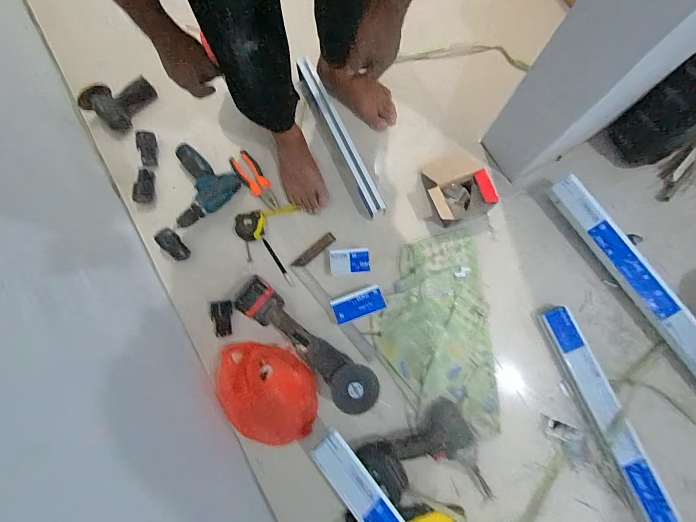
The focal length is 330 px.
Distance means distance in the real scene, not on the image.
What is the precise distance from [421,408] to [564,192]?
596 millimetres

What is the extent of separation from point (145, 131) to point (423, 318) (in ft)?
2.835

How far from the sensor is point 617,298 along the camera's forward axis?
2.566 feet

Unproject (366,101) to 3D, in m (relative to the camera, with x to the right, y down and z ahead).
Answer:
(0.048, -0.422, 0.883)

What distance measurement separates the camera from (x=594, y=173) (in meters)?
0.989

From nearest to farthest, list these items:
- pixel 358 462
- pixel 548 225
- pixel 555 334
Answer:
1. pixel 358 462
2. pixel 555 334
3. pixel 548 225

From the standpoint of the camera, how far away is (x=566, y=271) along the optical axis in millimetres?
800

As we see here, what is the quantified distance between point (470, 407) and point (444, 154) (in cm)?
61.2

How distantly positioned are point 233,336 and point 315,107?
0.624 metres

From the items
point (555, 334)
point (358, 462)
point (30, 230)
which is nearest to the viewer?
point (30, 230)

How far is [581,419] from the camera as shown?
2.346 ft

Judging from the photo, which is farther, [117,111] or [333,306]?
[117,111]

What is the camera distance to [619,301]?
780 mm

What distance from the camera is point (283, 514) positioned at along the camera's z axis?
70.8cm

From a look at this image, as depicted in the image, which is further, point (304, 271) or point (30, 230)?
point (304, 271)

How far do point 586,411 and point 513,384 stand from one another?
147 mm

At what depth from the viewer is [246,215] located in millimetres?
828

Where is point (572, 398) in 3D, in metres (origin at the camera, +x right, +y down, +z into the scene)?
(0.487, 0.298, 0.725)

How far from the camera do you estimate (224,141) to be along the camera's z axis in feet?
2.880

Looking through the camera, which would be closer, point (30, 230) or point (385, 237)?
point (30, 230)

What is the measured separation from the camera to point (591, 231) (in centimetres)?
76.0

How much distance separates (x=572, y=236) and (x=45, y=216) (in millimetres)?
1091

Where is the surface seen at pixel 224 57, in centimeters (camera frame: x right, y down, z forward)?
(-21.9, -36.0, 59.2)
